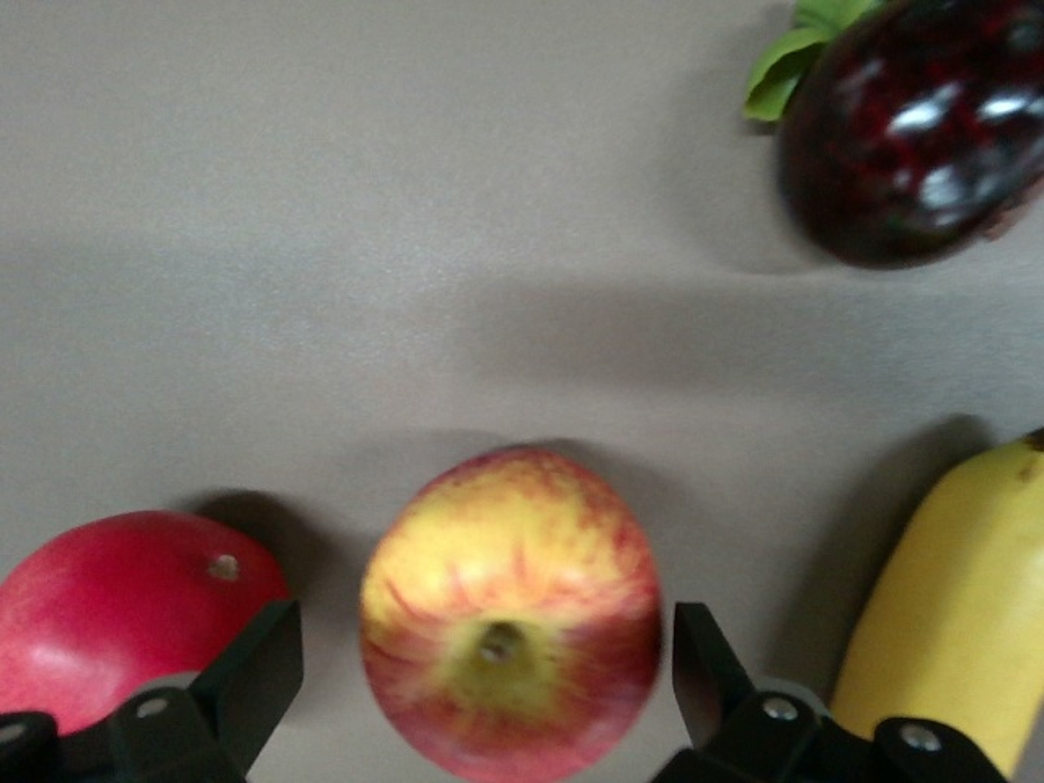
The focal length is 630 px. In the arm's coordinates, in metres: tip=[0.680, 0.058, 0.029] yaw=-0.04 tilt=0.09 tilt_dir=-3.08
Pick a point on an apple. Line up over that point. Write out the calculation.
Apple: pixel (513, 637)
Going straight down, the gripper lands at: (487, 637)
Error right in the image ≈ 0.010 m
Error up in the image ≈ 0.014 m
Image right, in the arm's axes = (cos(yaw), sin(yaw)) = (cos(-0.04), sin(-0.04)) = (0.999, -0.040)
Image up, in the arm's axes = (-sin(yaw), cos(yaw)) = (0.040, 0.999)
Move = error right × image right + error up × image up = 0.010 × (0.999, -0.040) + 0.014 × (0.040, 0.999) = (0.011, 0.014) m
Target = tip + move = (0.680, 0.058) + (0.011, 0.014) = (0.691, 0.072) m
Length of the move = √(0.011² + 0.014²) = 0.018 m
Lined up before the move (within 0.02 m)? 0.018 < 0.02, so yes
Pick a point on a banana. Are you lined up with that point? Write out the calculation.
Banana: pixel (948, 640)
Going straight down, the gripper lands at: (487, 637)
Error right in the image ≈ 0.114 m
Error up in the image ≈ 0.002 m
Image right, in the arm's axes = (cos(yaw), sin(yaw)) = (cos(-0.04), sin(-0.04)) = (0.999, -0.040)
Image up, in the arm's axes = (-sin(yaw), cos(yaw)) = (0.040, 0.999)
Move = error right × image right + error up × image up = 0.114 × (0.999, -0.040) + 0.002 × (0.040, 0.999) = (0.114, -0.003) m
Target = tip + move = (0.680, 0.058) + (0.114, -0.003) = (0.794, 0.055) m
Length of the move = √(0.114² + (-0.003)²) = 0.114 m
Lined up (within 0.02 m)? 0.114 ≥ 0.02, so no
